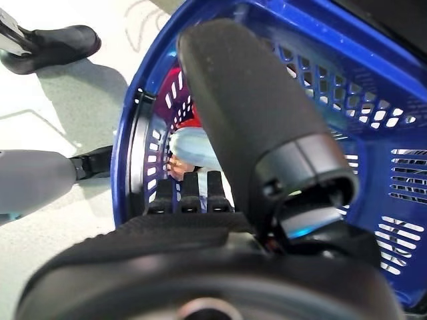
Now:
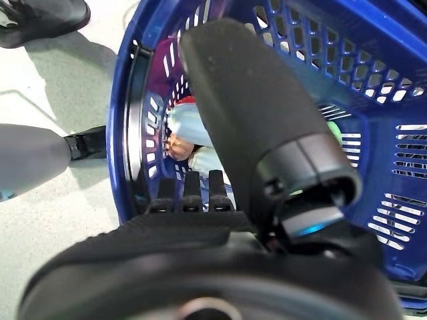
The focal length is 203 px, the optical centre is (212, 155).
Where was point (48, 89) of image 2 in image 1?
[58, 111]
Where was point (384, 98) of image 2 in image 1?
[378, 124]
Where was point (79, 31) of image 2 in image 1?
[88, 58]
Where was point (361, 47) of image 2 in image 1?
[352, 81]
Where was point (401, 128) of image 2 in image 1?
[395, 152]
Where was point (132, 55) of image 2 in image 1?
[137, 100]
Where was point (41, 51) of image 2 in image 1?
[51, 77]
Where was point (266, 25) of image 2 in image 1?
hidden
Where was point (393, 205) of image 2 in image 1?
[390, 228]
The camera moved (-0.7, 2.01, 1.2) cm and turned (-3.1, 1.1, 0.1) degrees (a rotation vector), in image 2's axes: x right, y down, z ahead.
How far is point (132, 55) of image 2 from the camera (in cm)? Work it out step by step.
Same point in image 1: (137, 100)
Lens distortion: small
With the camera's turn undone = (137, 100) rotated by (3.1, -1.1, -0.1) degrees = (131, 88)
Parallax in y = 88 - 55 = 33 px
Pixels from centre = 88 - 155 = -67 px
Depth = (focal length * move down - pixels from centre * move ahead) / parallax = (203 * 2.01 - (-67) * 1.2) / 33 = (408.03 - (-80.4)) / 33 = 488.43 / 33 = 14.8 cm
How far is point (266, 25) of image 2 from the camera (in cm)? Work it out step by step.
Same point in image 1: hidden, so can't triangulate
Estimated depth: about 26.2 cm
